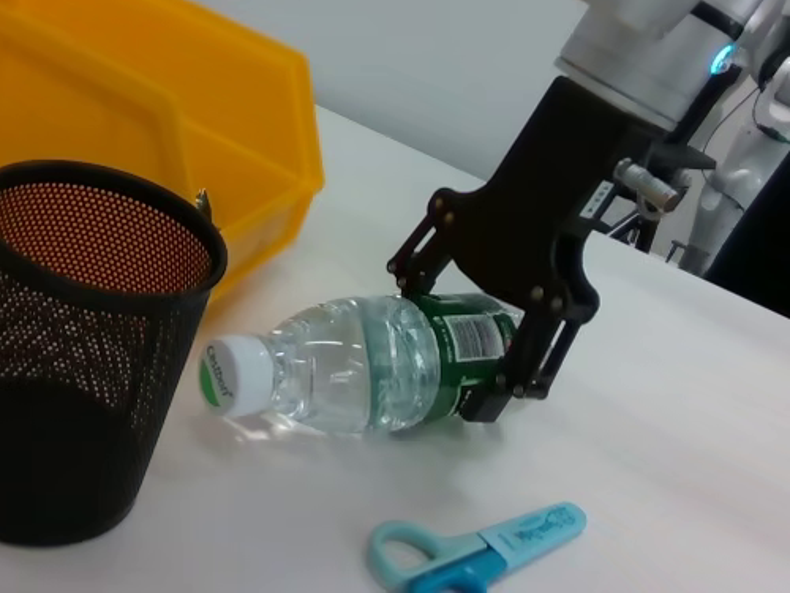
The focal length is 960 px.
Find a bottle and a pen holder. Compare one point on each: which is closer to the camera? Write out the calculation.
Bottle: pixel (356, 364), depth ≈ 40.8 cm
Pen holder: pixel (92, 269), depth ≈ 35.4 cm
Comparison: 35.4 < 40.8
Answer: pen holder
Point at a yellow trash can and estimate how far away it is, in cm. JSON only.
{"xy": [5, 46], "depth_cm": 41.4}
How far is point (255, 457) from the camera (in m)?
0.397
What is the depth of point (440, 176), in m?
0.779
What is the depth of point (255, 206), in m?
0.516
